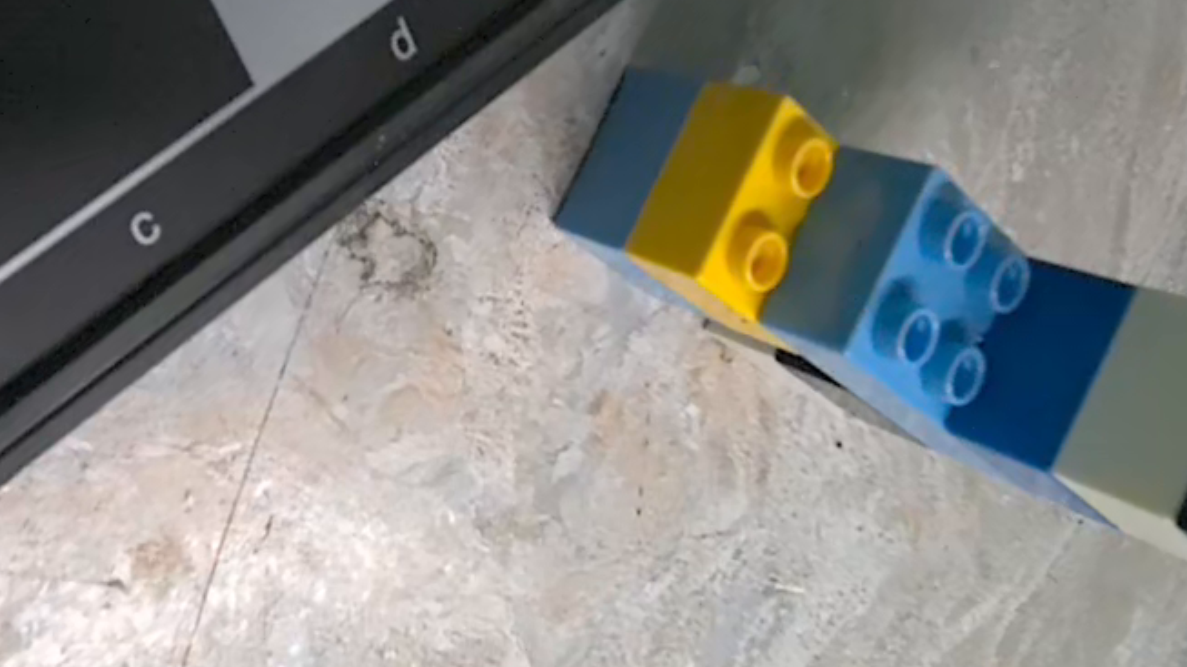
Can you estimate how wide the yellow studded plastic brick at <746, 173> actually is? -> Around 2.4 centimeters across.
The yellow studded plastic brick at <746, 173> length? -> Maybe 3.5 centimeters.
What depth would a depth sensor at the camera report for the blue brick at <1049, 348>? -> That's 20.4 centimeters.
